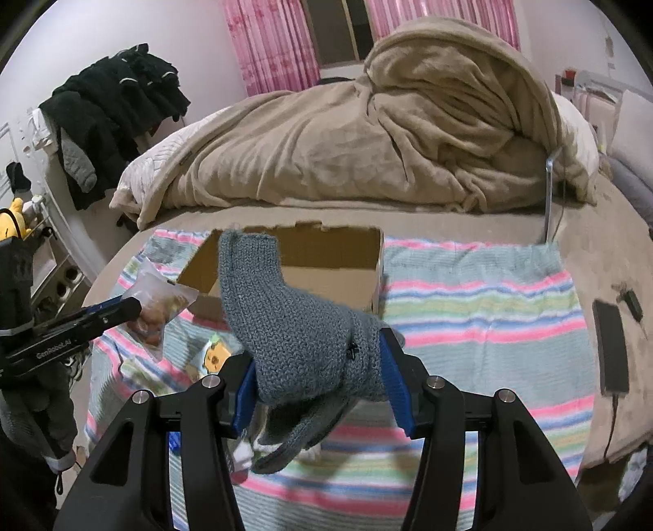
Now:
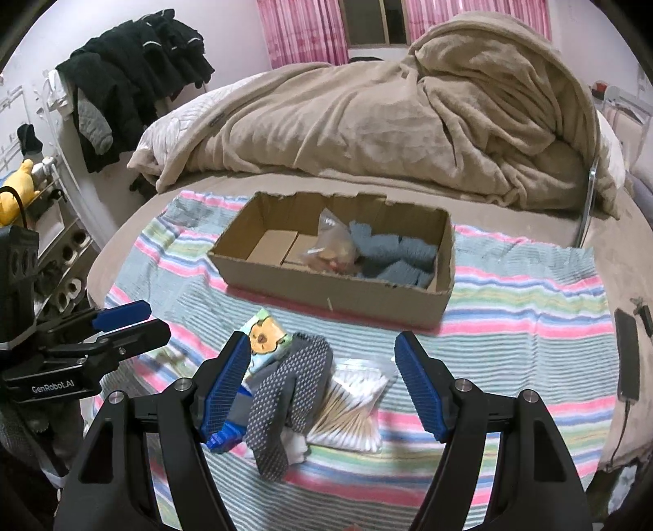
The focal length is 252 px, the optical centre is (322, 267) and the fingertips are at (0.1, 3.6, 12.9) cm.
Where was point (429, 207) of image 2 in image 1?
[363, 228]
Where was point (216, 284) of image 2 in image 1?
[184, 315]
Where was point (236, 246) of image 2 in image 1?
[197, 281]
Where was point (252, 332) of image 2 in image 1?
[207, 355]
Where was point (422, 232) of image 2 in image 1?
[360, 252]
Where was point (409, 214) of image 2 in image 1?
[345, 236]
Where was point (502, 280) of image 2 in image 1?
[450, 290]
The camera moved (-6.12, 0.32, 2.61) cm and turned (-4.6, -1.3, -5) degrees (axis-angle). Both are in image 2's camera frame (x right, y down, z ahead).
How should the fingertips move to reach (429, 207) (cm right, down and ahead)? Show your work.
In image 1: (363, 228)
Lens distortion: too large to triangulate
Depth by eye ≈ 26.4 cm
Right of the camera ≈ 12.3 cm
Down from the camera ≈ -6.9 cm
Offset = (right, down, depth) − fingertips = (12.3, -6.9, 26.4) − (0.1, 3.6, 12.9) = (12.2, -10.5, 13.5) cm
Between the fingers? no
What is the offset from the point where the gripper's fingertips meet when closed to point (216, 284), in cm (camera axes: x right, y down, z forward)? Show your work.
In image 1: (184, 315)
Lens distortion: too large to triangulate
Depth by eye ≈ 31.5 cm
Right of the camera ≈ -14.2 cm
Down from the camera ≈ 2.2 cm
Offset = (right, down, depth) − fingertips = (-14.2, 2.2, 31.5) − (0.1, 3.6, 12.9) = (-14.3, -1.4, 18.6) cm
Between the fingers? no
